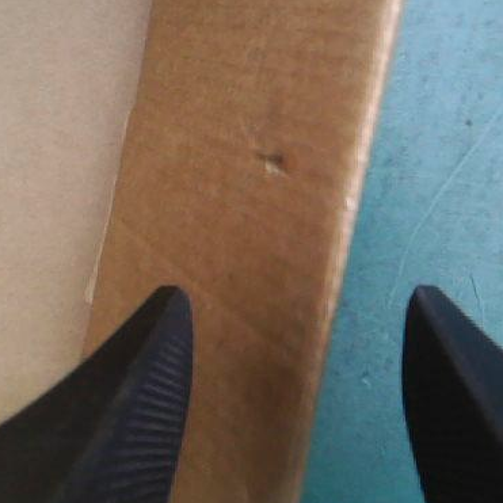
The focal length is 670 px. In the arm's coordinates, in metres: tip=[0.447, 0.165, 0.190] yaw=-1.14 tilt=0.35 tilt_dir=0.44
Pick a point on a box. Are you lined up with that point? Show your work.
Box: at (39, 186)
Where the gripper would land: (294, 334)
Offset right in the picture ≈ -0.083 m
Offset up in the picture ≈ 0.019 m
Picture right, in the arm's axes = (cos(yaw), sin(yaw)) = (cos(-1.14), sin(-1.14)) = (0.418, -0.909)
Picture up, in the arm's axes = (-sin(yaw), cos(yaw)) = (0.909, 0.418)
Move = offset right × picture right + offset up × picture up = -0.083 × (0.418, -0.909) + 0.019 × (0.909, 0.418) = (-0.017, 0.083) m
Goal = tip + move = (0.447, 0.165) + (-0.017, 0.083) = (0.430, 0.248) m
Length of the move = √((-0.017)² + 0.083²) = 0.085 m
Lined up (within 0.02 m)? 0.085 ≥ 0.02, so no
